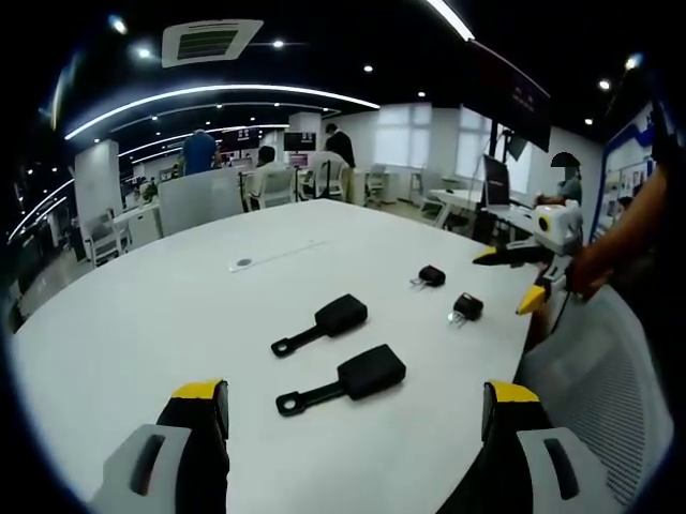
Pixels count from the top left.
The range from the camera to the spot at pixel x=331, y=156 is 273.9 centimeters.
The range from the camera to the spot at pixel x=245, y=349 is 29.2 centimeters.
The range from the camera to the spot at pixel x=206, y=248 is 60.7 centimeters.
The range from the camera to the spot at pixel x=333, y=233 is 71.3 centimeters.
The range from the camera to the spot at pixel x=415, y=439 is 18.8 centimeters.
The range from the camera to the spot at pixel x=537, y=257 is 27.6 centimeters.
